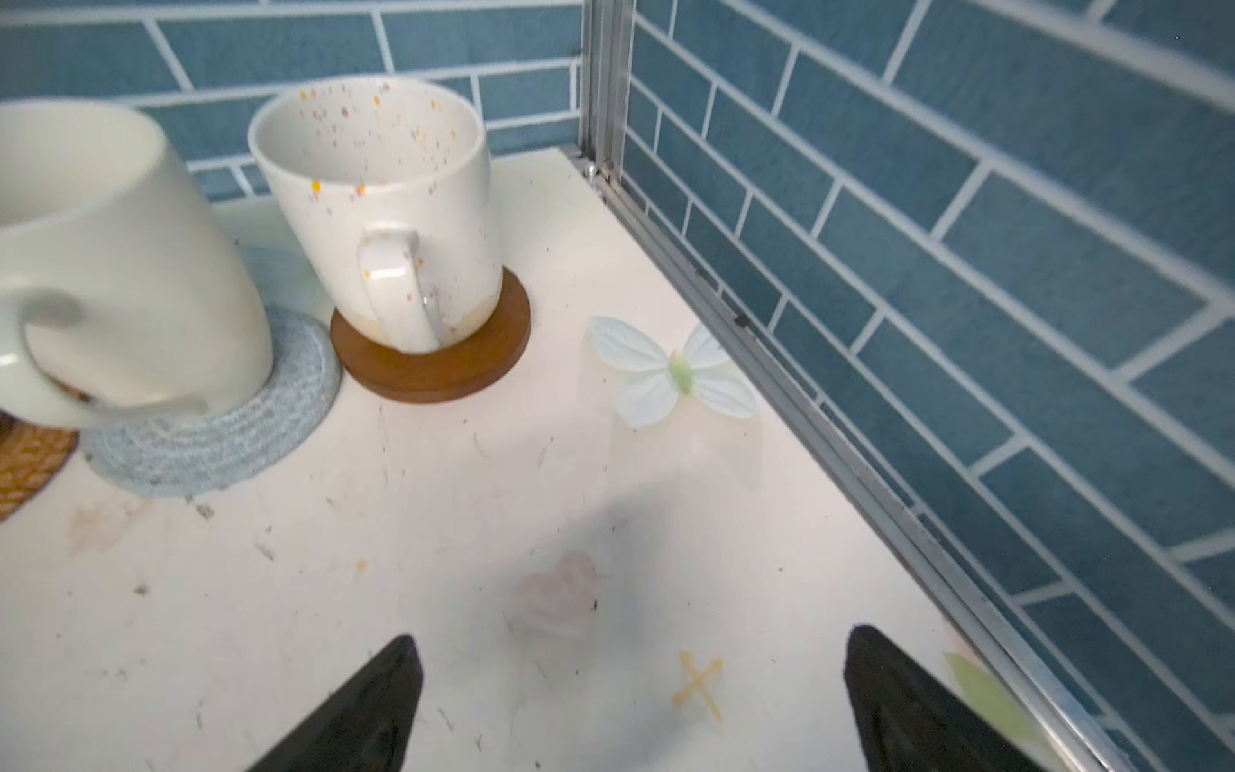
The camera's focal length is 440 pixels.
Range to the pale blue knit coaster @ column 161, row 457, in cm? 19.8 centimeters
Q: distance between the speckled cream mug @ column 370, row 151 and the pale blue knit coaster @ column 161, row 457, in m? 0.166 meters
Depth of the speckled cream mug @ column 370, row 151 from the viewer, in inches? 8.7 inches
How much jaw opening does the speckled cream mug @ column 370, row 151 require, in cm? 8.5 centimeters
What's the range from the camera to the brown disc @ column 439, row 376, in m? 0.233 meters
